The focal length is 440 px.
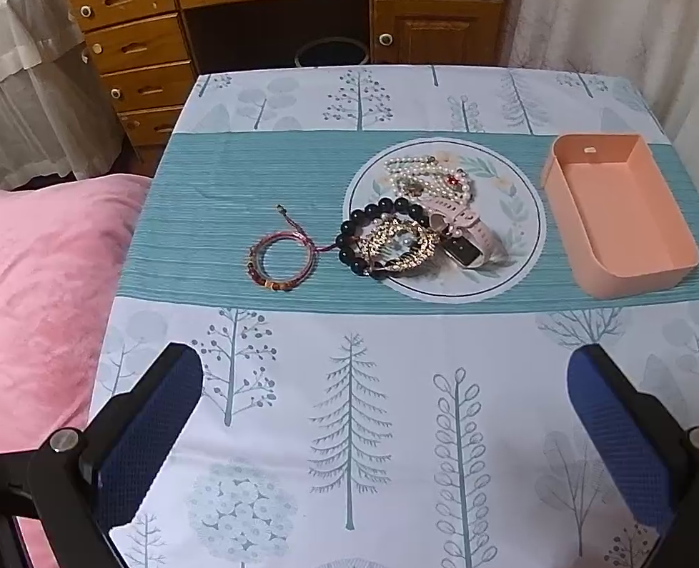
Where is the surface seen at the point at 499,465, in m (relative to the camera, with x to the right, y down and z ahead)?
(0.122, 0.158, 0.333)

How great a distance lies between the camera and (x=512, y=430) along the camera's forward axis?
1.136ft

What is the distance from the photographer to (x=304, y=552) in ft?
1.012

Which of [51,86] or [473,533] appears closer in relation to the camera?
[473,533]

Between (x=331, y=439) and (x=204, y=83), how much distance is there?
553mm

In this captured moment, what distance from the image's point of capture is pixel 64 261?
607 millimetres

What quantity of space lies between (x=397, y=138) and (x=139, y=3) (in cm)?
123.5

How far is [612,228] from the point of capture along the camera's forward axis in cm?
44.0

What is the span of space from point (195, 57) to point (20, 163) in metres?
1.005

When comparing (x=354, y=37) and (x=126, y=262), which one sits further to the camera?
(x=354, y=37)

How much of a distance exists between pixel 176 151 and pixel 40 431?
44.0 cm

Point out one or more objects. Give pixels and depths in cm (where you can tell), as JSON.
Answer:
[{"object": "black bead bracelet", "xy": [381, 222]}, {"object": "empty peach box", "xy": [620, 222], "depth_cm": 44.2}, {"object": "pearl necklace", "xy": [424, 176]}, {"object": "table", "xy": [370, 479], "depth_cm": 33.7}, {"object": "braided red bracelet", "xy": [281, 258]}, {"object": "pink-strapped watch", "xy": [464, 229], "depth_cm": 43.5}]

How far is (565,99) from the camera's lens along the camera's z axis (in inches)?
21.90

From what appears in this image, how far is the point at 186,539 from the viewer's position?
313 mm

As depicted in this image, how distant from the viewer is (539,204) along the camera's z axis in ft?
1.513

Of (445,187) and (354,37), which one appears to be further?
(354,37)

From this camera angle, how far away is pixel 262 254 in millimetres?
450

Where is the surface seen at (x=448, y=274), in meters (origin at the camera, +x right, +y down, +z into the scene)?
(0.097, -0.008, 0.425)
